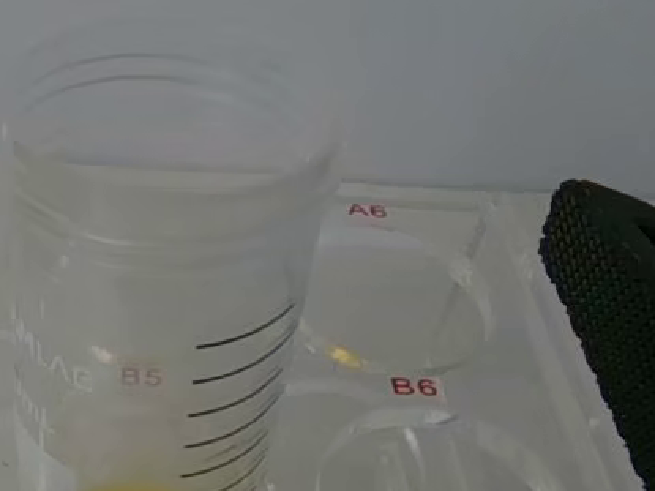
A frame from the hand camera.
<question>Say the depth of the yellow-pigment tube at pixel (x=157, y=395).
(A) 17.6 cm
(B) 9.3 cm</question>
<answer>(B) 9.3 cm</answer>
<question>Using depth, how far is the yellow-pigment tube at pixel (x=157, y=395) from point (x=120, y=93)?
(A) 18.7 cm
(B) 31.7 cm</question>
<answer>(A) 18.7 cm</answer>
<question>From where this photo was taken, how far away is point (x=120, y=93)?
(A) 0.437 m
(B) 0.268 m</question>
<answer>(B) 0.268 m</answer>
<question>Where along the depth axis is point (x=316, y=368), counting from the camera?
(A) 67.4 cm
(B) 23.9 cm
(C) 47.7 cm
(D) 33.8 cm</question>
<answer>(B) 23.9 cm</answer>
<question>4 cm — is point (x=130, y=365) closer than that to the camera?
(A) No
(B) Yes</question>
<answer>(A) No</answer>
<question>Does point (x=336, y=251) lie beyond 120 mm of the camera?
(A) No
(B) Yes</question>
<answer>(B) Yes</answer>
